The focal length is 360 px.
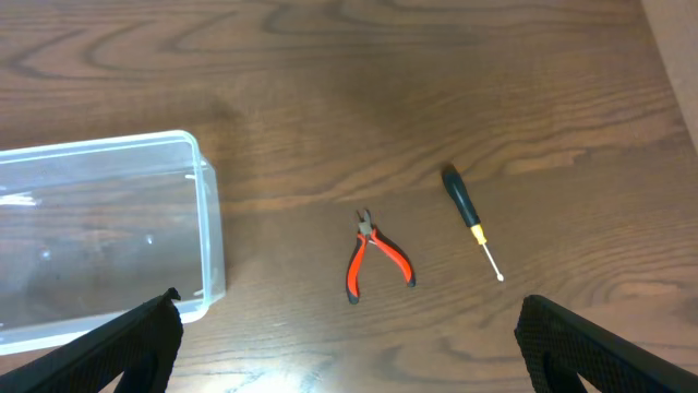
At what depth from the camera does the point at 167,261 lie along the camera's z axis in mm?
423

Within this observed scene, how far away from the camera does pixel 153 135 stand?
34.7cm

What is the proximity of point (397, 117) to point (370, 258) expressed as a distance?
0.189m

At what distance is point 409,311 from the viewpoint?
42.6 cm

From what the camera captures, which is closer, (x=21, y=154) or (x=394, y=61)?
(x=21, y=154)

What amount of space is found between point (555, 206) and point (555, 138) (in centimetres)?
9.5

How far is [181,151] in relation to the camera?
383 millimetres

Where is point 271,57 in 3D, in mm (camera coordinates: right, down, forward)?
(-102, -187, 480)

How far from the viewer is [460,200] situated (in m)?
0.440

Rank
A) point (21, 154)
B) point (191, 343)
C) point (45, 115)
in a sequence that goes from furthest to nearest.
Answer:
1. point (45, 115)
2. point (191, 343)
3. point (21, 154)

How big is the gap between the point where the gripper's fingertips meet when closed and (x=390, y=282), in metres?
0.348

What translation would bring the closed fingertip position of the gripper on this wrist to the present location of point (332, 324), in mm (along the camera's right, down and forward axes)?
(-16, 119, 324)

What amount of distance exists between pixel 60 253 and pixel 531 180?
0.595 metres

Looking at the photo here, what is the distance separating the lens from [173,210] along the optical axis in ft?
1.426

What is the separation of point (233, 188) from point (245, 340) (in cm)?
18.2

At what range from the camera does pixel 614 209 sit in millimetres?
462

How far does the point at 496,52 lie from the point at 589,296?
34.5 centimetres

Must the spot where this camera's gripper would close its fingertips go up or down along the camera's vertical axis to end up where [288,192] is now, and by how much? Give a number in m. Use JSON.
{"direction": "up", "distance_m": 0.038}

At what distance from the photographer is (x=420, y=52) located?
0.492 meters

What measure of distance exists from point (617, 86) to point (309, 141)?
443 mm

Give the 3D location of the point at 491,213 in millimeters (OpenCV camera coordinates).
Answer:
(187, 24, 453)

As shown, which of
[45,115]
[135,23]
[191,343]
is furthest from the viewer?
[135,23]

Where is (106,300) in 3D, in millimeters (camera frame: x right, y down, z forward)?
(-281, 124, 411)

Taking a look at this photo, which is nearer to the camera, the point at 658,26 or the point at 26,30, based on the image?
the point at 26,30

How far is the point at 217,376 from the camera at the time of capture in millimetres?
402

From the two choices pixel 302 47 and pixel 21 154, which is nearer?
pixel 21 154

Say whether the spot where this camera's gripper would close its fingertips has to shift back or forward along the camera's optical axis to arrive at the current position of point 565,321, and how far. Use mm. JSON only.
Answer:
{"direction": "back", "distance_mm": 17}
